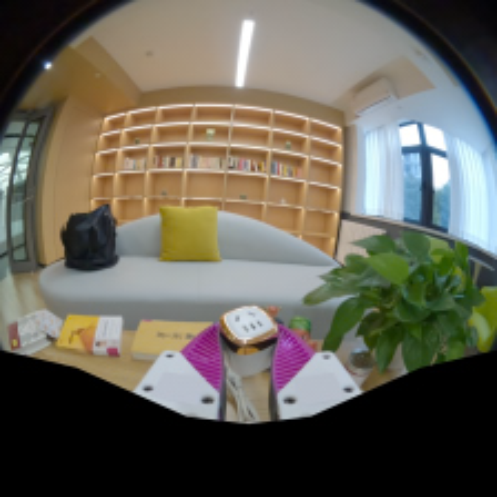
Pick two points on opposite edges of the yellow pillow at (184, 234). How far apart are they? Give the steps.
True size: about 36.3 cm
Edges: (160, 234), (216, 234)
Size in the image = 216 - 160 = 56 px
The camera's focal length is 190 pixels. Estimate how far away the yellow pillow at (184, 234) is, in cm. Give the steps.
Depth = focal length * true size / size in the image = 190 * 36.3 / 56 = 123.2 cm
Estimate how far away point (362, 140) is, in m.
2.320
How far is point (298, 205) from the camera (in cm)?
269.7
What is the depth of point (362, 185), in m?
2.492
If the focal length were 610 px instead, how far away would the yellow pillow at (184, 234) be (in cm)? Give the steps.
Depth = focal length * true size / size in the image = 610 * 36.3 / 56 = 395.4 cm
